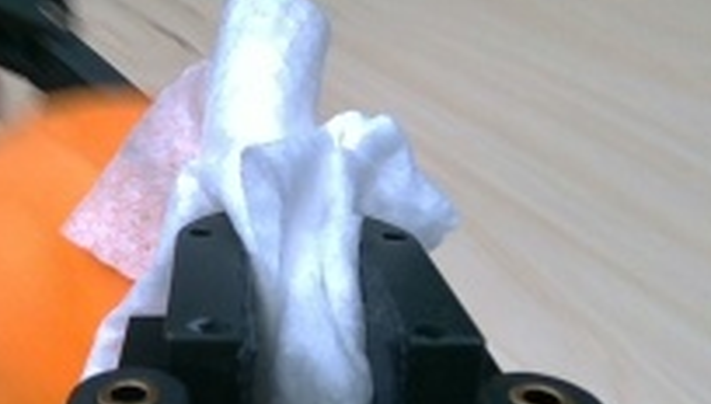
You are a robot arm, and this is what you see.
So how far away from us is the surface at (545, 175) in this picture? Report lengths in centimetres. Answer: 32.1
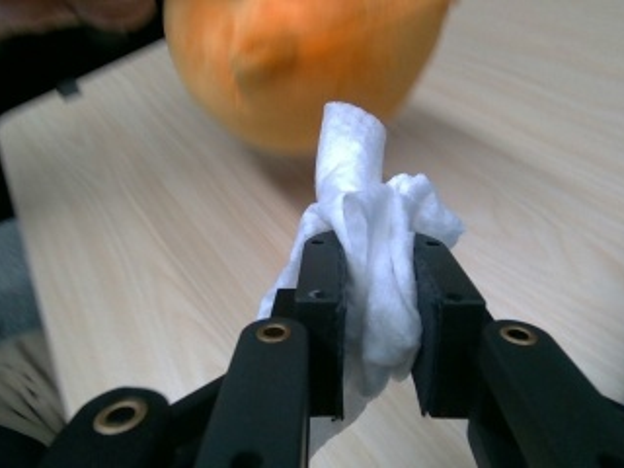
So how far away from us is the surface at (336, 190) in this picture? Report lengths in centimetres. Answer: 9.9
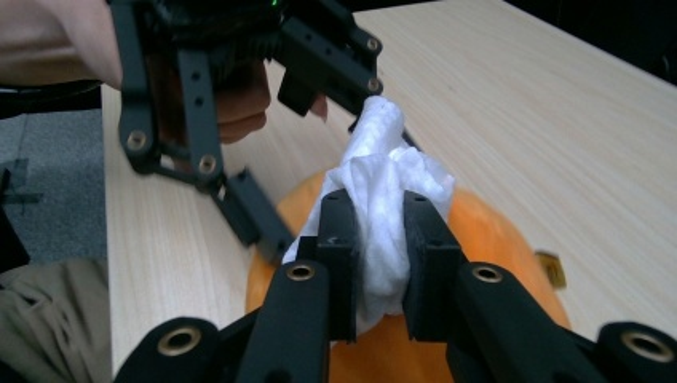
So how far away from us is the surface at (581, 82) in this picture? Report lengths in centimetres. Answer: 40.4
